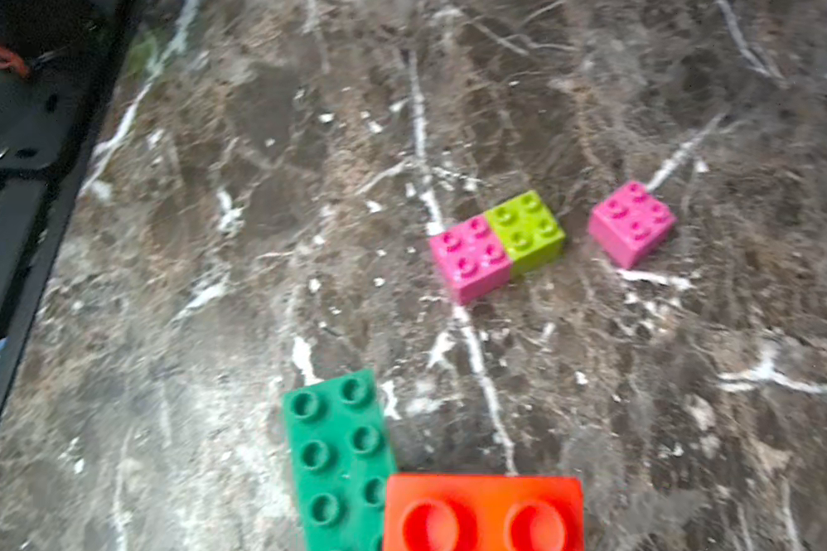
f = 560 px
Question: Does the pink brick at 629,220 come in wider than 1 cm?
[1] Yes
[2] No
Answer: [1]

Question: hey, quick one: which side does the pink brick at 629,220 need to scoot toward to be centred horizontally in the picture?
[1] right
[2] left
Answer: [2]

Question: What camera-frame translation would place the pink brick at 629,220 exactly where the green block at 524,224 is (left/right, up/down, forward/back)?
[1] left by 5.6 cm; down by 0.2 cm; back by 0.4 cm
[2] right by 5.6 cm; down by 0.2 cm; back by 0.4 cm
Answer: [1]

